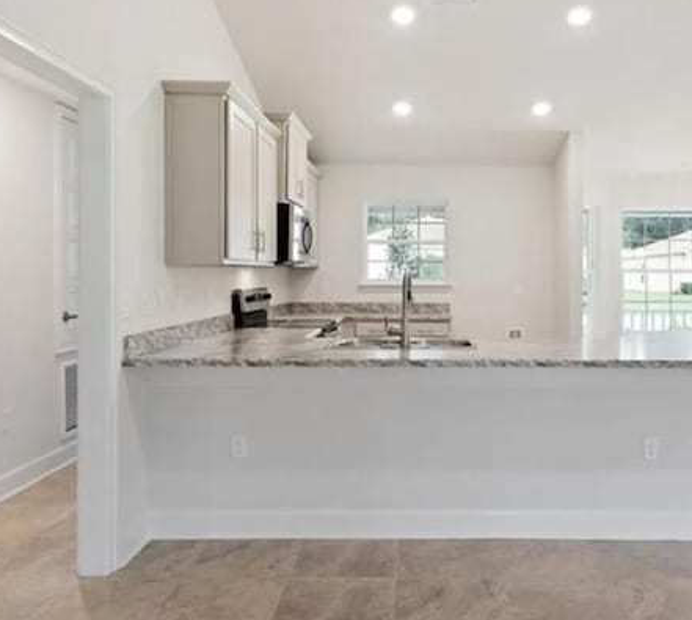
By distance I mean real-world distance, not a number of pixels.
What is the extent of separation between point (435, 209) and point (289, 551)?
442 centimetres

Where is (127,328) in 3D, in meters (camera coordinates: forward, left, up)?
(3.23, 1.01, -0.08)

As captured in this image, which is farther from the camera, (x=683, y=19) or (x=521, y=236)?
(x=521, y=236)

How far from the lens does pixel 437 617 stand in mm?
2663

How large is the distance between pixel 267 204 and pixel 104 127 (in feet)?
5.56

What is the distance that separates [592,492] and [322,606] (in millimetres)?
1476

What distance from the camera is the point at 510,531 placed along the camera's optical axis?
338cm

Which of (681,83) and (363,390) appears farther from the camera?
(681,83)

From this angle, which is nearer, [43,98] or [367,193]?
[43,98]

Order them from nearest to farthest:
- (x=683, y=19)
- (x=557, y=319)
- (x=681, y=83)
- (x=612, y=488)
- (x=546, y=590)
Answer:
(x=546, y=590), (x=612, y=488), (x=683, y=19), (x=681, y=83), (x=557, y=319)

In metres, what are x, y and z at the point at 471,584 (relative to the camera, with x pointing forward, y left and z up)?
(2.91, -0.54, -1.16)

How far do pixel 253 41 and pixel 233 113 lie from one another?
1.24 m

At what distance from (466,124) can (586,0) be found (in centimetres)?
189

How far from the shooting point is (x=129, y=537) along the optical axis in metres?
3.29

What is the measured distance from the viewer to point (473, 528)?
3396 mm

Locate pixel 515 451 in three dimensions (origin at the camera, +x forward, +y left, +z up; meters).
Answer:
(3.38, -0.86, -0.71)

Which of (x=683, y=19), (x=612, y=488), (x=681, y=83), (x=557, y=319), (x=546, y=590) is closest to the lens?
(x=546, y=590)

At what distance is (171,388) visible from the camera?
3461mm

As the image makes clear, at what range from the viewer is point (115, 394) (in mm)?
3114

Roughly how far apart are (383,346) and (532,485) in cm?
142

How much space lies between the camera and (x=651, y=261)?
762 centimetres

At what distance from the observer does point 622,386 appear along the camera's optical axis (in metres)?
3.24

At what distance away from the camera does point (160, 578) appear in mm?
3085
